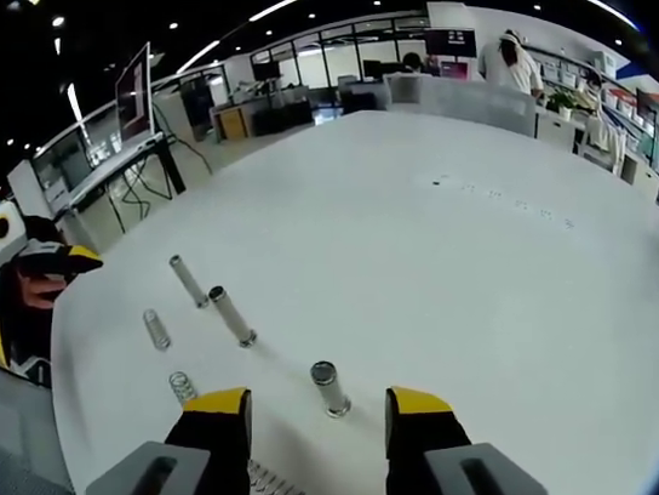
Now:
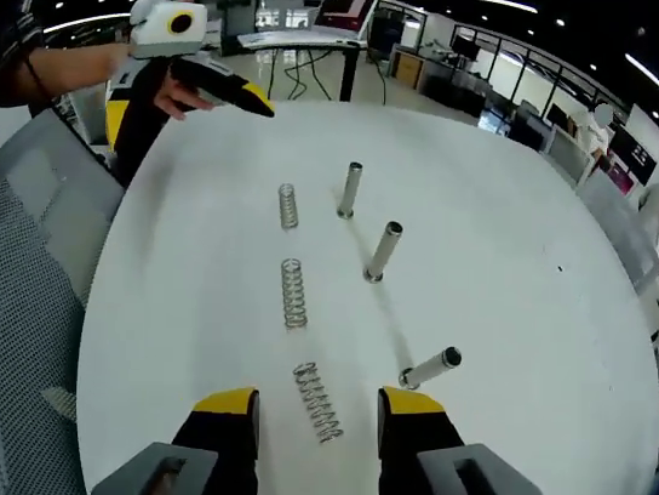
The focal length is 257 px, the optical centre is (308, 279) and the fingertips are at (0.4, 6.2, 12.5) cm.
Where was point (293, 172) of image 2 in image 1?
[150, 296]
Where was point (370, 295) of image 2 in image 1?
[253, 357]
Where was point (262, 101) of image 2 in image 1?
[88, 256]
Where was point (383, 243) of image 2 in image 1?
[220, 311]
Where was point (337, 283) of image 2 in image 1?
[220, 366]
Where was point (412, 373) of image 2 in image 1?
[325, 399]
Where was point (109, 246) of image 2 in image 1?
[64, 445]
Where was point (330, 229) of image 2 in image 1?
[197, 324]
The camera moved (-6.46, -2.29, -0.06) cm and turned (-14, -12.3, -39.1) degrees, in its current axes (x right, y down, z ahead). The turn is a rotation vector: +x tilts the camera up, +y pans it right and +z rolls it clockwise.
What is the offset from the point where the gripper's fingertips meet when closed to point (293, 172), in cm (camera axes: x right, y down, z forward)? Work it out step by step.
Same point in image 1: (150, 296)
Lens distortion: too large to triangulate
Depth by eye ≈ 28.6 cm
Right of the camera ≈ -1.8 cm
Down from the camera ≈ -12.6 cm
From the fingertips = (right, down, depth) - fingertips = (-1.8, -12.6, 28.6) - (0.4, 6.2, 12.5) = (-2.2, -18.8, 16.1) cm
Between the fingers? no
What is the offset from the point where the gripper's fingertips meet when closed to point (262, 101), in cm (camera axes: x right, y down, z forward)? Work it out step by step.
Same point in image 1: (88, 256)
Lens distortion: too large to triangulate
Depth by eye ≈ 21.3 cm
Right of the camera ≈ -4.8 cm
Down from the camera ≈ -18.2 cm
From the fingertips = (right, down, depth) - fingertips = (-4.8, -18.2, 21.3) - (0.4, 6.2, 12.5) = (-5.2, -24.4, 8.8) cm
Between the fingers? no
